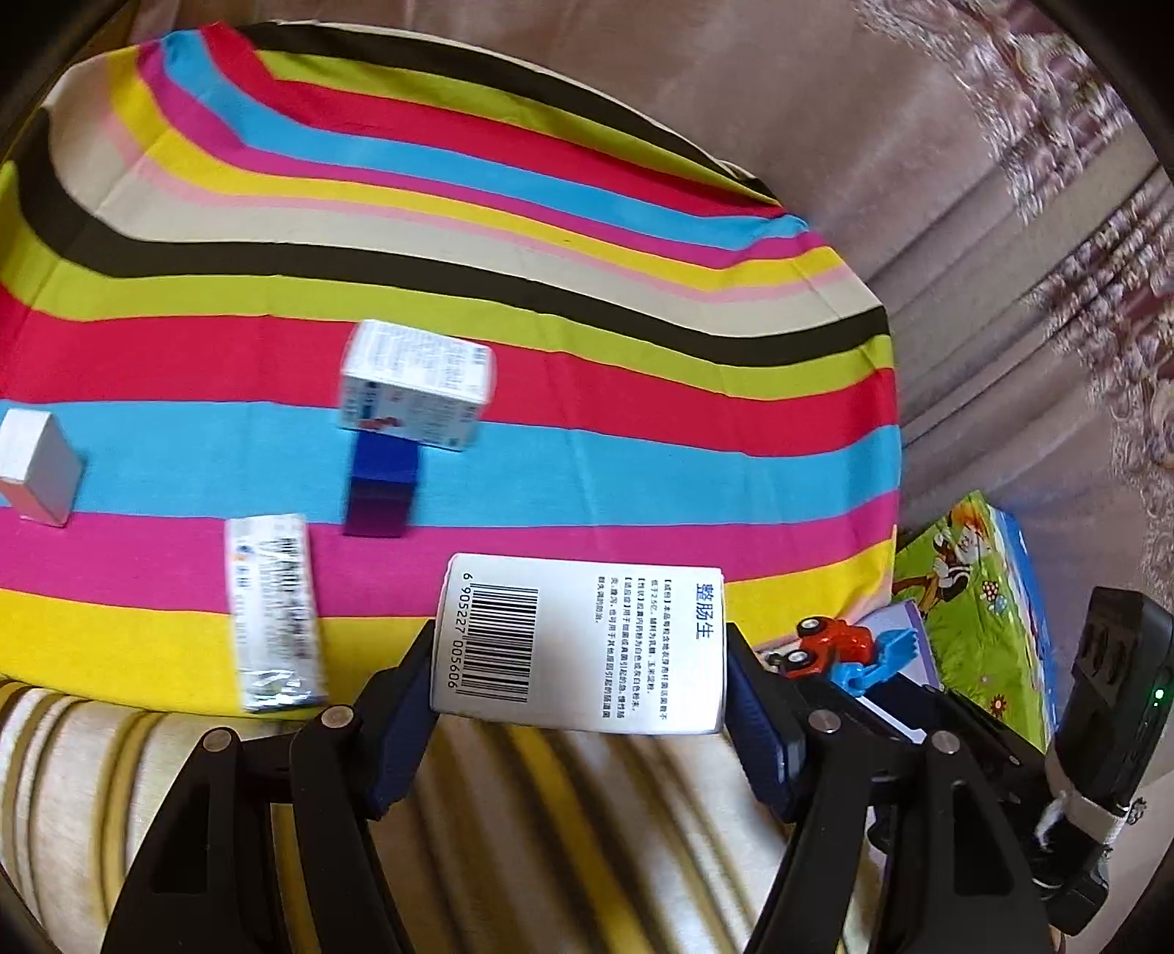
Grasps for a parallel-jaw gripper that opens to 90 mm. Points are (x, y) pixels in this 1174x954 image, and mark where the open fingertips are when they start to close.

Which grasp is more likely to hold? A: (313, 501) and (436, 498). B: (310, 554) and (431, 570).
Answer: A

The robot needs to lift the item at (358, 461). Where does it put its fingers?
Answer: [[321, 490], [434, 506]]

